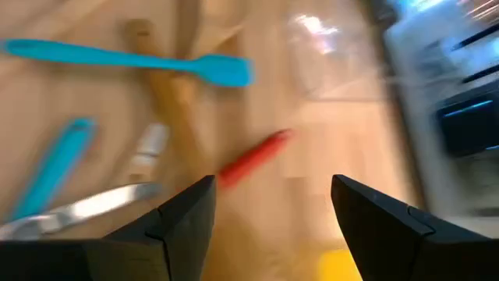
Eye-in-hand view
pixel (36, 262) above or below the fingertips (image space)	below
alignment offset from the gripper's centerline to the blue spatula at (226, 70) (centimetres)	left 3.9 / up 3.2
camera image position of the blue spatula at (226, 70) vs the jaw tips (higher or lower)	higher
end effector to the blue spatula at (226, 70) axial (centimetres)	17.9
